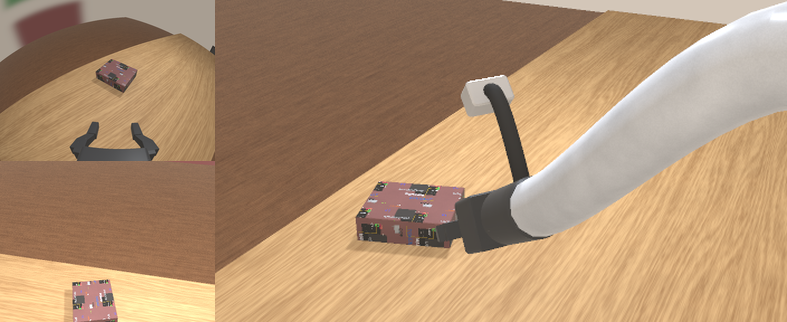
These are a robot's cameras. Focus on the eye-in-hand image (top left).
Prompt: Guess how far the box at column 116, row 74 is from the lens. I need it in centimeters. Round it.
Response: 34

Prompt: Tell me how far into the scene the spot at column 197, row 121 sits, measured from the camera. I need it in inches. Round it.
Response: 9

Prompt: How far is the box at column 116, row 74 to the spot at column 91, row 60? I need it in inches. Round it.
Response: 62

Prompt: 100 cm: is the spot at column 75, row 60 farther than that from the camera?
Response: Yes

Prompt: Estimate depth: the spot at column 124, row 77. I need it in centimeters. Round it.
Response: 33

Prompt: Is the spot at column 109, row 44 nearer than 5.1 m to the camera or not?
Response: Yes

